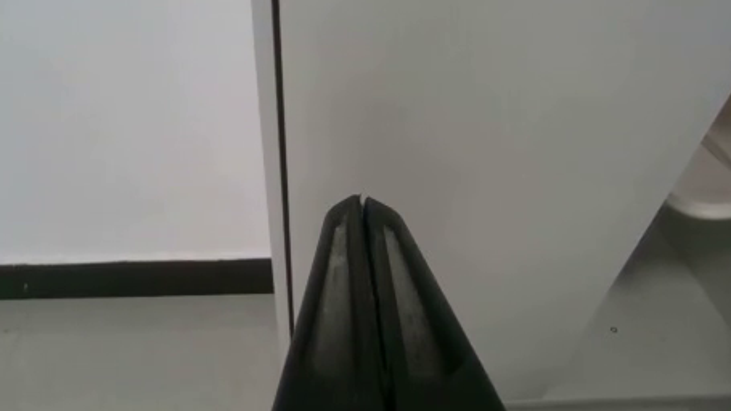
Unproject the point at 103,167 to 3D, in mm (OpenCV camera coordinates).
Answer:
(-327, -48, 632)

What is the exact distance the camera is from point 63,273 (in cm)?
72.4

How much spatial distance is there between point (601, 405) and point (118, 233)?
2.076 ft

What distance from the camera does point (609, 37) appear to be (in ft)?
0.919

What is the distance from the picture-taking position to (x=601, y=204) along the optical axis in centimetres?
36.0

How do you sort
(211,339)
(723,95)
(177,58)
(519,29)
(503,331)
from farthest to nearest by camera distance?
(211,339) > (177,58) > (503,331) > (723,95) > (519,29)

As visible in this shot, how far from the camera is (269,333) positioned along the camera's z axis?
746mm

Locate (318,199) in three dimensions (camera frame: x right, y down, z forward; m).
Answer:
(-0.029, -0.003, 0.316)

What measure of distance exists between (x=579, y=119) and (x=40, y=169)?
61.1 centimetres

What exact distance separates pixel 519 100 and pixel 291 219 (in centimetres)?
14.6

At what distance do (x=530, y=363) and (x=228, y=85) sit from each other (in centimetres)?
42.2

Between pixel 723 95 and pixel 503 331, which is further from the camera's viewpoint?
pixel 503 331

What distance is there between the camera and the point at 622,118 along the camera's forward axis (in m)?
0.315

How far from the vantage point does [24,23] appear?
51.7 centimetres

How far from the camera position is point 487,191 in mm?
336

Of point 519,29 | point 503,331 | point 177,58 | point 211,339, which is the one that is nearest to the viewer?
point 519,29

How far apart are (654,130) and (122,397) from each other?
66.5cm

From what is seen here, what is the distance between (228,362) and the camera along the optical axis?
70.8 centimetres

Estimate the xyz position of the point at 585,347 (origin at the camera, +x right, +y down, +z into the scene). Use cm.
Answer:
(24.5, 16.0, 60.5)

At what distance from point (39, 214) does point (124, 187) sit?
0.429 feet

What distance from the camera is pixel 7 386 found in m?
0.656

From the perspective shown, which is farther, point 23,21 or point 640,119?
point 23,21

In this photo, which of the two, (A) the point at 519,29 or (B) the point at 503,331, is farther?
(B) the point at 503,331
